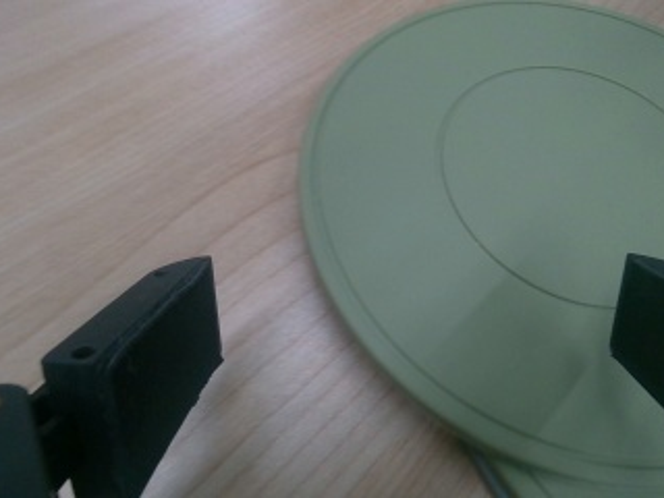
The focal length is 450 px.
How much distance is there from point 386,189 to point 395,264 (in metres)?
0.02

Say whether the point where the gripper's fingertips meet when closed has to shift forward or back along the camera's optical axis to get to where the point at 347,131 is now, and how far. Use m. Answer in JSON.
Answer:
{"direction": "forward", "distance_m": 0.024}

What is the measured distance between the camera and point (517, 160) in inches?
5.26

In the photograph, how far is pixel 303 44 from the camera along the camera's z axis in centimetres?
16.4

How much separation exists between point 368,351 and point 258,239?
0.04 m

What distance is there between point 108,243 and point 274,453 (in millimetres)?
72

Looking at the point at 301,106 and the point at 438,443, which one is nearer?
the point at 438,443

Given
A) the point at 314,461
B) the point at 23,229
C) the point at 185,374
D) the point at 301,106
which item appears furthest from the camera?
the point at 301,106

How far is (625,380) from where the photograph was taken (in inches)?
4.13

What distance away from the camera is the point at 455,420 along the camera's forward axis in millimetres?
101

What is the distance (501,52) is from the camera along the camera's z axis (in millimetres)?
151

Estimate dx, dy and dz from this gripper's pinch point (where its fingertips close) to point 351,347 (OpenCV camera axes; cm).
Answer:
(-1.3, 1.8, 0.5)

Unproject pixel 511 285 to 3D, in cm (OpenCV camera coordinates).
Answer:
(4.8, 1.0, 11.6)

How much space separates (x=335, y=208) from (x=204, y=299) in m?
0.05

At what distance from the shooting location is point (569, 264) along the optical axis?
0.12 meters

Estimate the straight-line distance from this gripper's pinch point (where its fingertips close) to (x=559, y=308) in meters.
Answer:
0.04

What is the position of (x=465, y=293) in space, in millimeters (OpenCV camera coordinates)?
(35, 12, 115)

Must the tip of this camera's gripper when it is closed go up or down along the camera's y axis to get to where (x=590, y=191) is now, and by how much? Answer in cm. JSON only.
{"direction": "up", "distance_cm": 2.5}

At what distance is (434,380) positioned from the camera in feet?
0.35

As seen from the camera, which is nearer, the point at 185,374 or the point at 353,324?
the point at 185,374

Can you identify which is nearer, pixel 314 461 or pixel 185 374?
pixel 185 374

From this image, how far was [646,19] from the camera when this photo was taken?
17.7cm

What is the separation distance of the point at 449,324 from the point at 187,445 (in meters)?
0.07

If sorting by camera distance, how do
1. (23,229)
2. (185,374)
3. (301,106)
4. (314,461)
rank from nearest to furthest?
(185,374), (314,461), (23,229), (301,106)

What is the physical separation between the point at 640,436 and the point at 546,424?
0.02m

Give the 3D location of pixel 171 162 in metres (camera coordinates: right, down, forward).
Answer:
(-0.048, -0.026, 0.141)

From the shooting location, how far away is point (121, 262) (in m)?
0.13
